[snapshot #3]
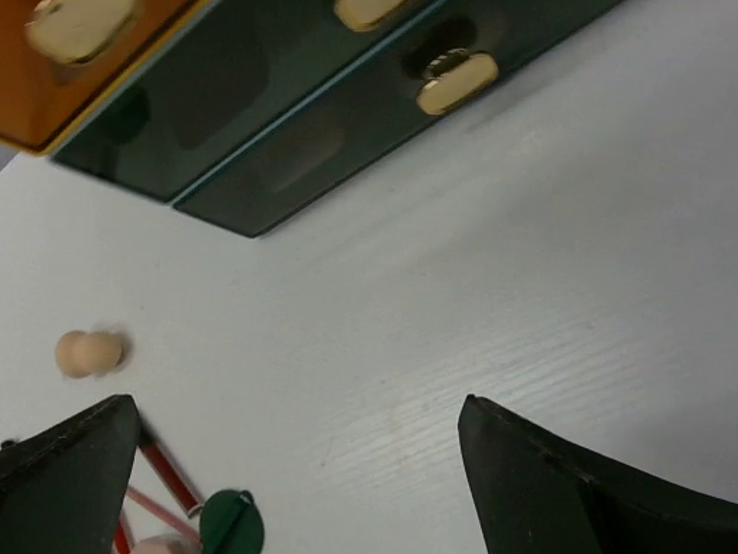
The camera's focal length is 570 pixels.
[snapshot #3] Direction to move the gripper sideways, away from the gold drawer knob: right.
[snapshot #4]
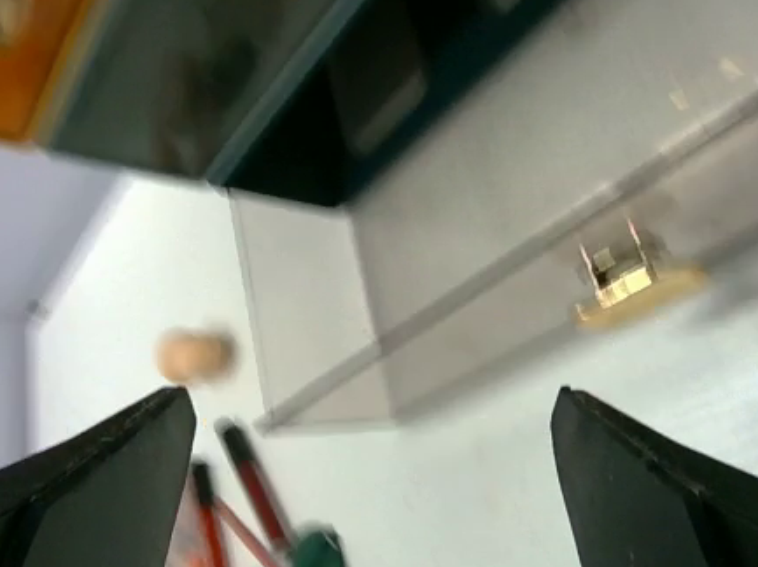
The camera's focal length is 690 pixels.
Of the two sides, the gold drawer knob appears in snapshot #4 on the right.
